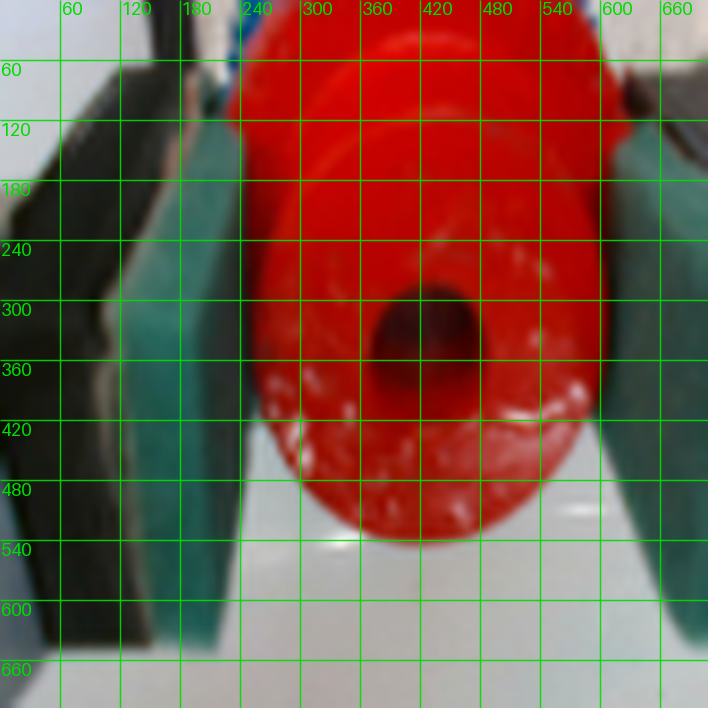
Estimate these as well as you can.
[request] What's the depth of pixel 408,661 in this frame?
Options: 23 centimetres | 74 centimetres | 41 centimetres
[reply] 41 centimetres
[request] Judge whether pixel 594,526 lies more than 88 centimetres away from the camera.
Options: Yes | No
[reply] No
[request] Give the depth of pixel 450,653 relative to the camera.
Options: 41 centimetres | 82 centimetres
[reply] 41 centimetres
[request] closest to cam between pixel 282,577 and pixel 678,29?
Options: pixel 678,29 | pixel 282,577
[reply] pixel 678,29
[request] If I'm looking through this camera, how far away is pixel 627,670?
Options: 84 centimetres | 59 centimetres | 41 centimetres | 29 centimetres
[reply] 41 centimetres
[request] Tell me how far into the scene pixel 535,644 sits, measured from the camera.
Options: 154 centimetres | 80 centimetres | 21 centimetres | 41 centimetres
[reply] 41 centimetres
